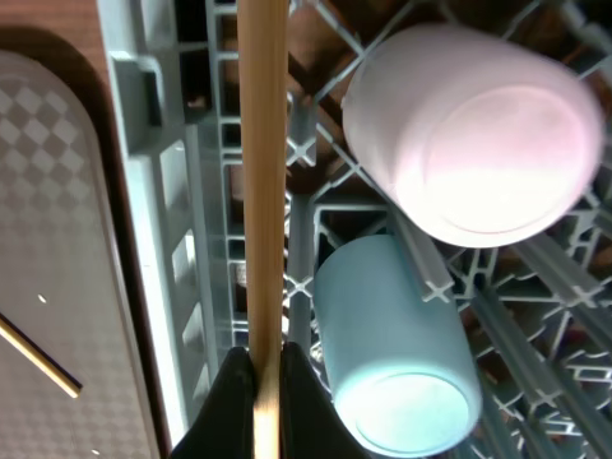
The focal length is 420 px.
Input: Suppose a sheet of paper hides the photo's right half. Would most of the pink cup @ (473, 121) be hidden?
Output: yes
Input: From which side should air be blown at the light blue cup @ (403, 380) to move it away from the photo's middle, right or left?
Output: left
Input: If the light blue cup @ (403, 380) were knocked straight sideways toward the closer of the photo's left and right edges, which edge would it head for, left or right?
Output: right
